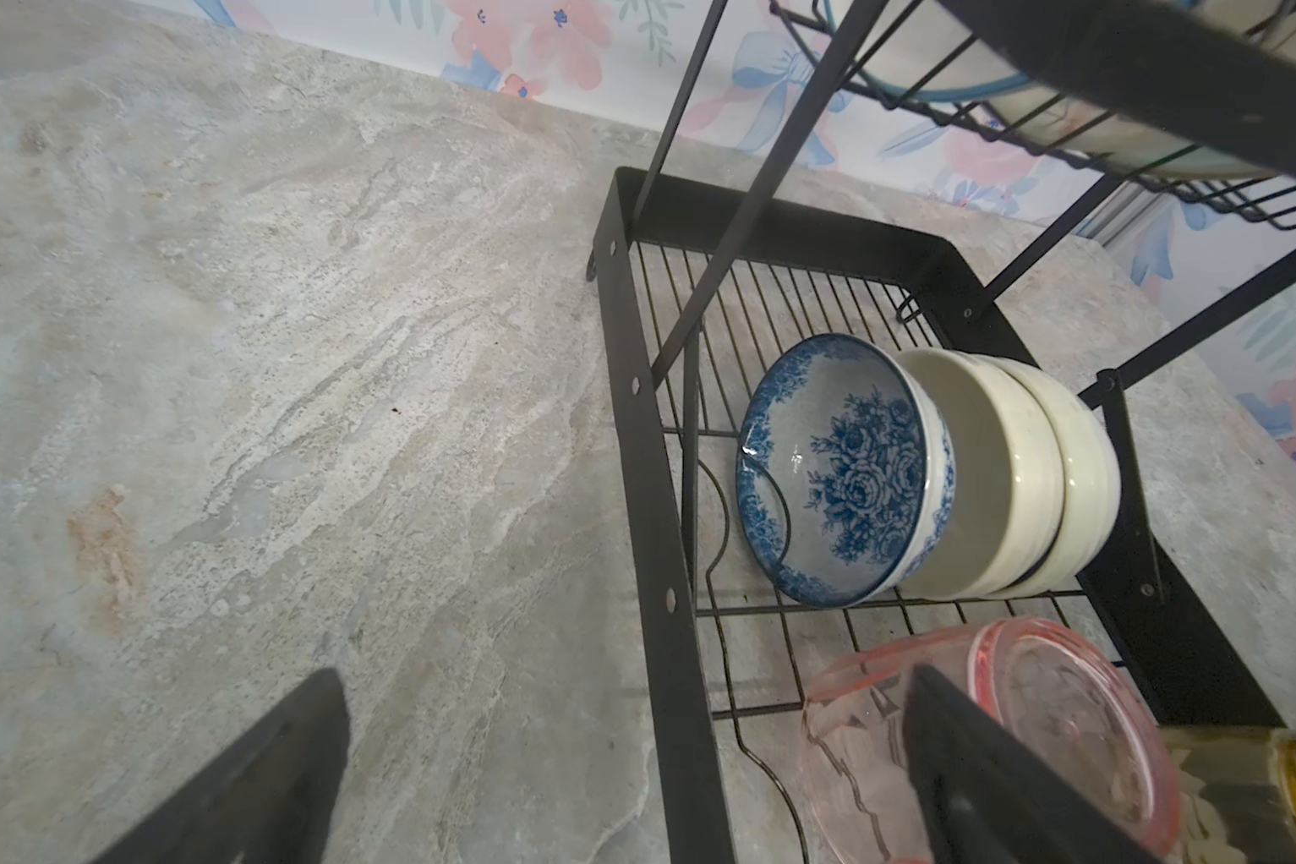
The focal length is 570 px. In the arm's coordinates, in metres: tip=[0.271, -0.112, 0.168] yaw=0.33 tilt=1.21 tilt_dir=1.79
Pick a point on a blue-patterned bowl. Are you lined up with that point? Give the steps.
Blue-patterned bowl: at (837, 466)
Spot straight below the gripper: (494, 819)
Error right in the picture ≈ 0.155 m
Error up in the picture ≈ 0.141 m
Picture right, in the arm's axes = (cos(yaw), sin(yaw)) = (cos(0.33), sin(0.33)) = (0.946, 0.324)
Picture up, in the arm's axes = (-sin(yaw), cos(yaw)) = (-0.324, 0.946)
Move = error right × picture right + error up × picture up = 0.155 × (0.946, 0.324) + 0.141 × (-0.324, 0.946) = (0.101, 0.184) m
Goal = tip + move = (0.271, -0.112) + (0.101, 0.184) = (0.372, 0.072) m
Length of the move = √(0.101² + 0.184²) = 0.210 m
Lined up (within 0.02 m)? 0.210 ≥ 0.02, so no
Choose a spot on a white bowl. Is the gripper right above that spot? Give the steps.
White bowl: at (1014, 475)
Spot straight below the gripper: (494, 819)
Error right in the picture ≈ 0.179 m
Error up in the picture ≈ 0.098 m
Picture right, in the arm's axes = (cos(yaw), sin(yaw)) = (cos(0.33), sin(0.33)) = (0.946, 0.324)
Picture up, in the arm's axes = (-sin(yaw), cos(yaw)) = (-0.324, 0.946)
Move = error right × picture right + error up × picture up = 0.179 × (0.946, 0.324) + 0.098 × (-0.324, 0.946) = (0.138, 0.151) m
Goal = tip + move = (0.271, -0.112) + (0.138, 0.151) = (0.409, 0.039) m
Length of the move = √(0.138² + 0.151²) = 0.205 m
Lined up (within 0.02 m)? 0.205 ≥ 0.02, so no
